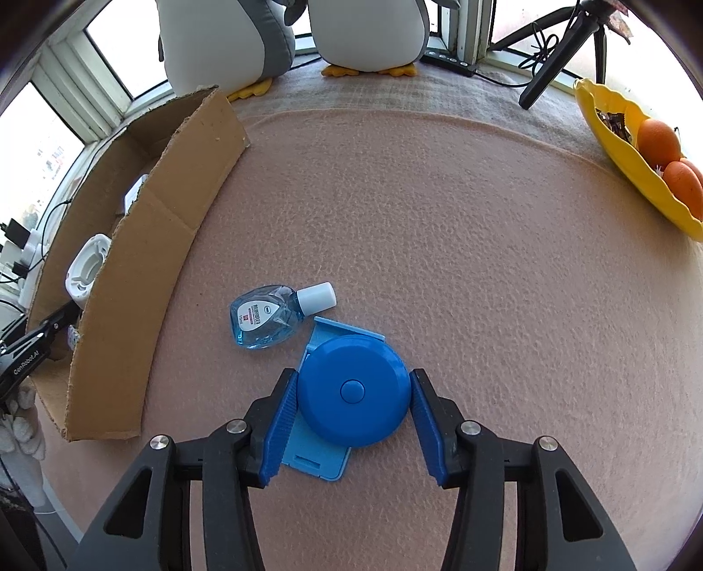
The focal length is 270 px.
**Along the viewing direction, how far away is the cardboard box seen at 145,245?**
Around 0.120 metres.

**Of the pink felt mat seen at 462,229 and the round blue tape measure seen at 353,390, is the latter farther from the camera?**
Nope.

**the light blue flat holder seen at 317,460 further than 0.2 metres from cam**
Nope.

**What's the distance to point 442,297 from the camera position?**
Around 0.136 metres.

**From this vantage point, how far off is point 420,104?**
Around 0.190 metres.

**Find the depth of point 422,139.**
Around 0.171 metres.

